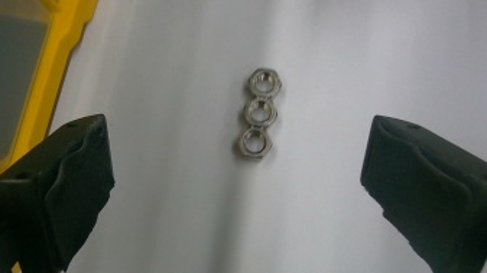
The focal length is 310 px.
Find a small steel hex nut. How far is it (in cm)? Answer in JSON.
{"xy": [265, 77], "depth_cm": 22.1}
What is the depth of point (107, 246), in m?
0.21
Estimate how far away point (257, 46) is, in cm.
23.3
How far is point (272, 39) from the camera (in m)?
0.23
